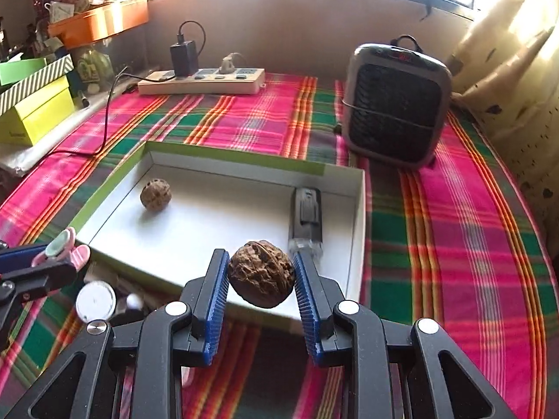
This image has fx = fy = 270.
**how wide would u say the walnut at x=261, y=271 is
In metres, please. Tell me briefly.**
I'd put it at 0.029m.

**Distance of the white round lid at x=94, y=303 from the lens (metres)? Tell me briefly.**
Close to 0.150m.

